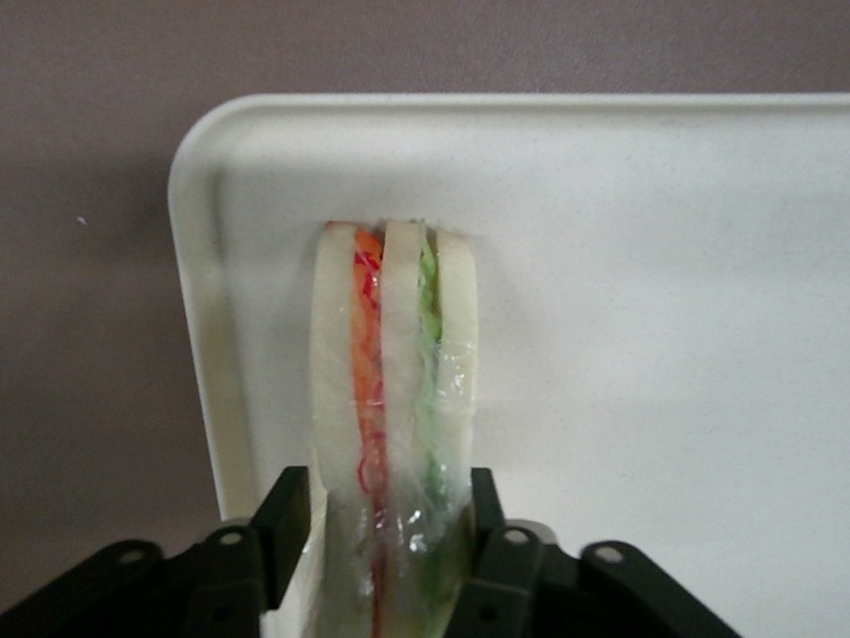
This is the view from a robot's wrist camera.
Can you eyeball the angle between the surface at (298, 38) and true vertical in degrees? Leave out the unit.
90

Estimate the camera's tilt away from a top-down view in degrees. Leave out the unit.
18

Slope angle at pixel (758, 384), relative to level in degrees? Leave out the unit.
1

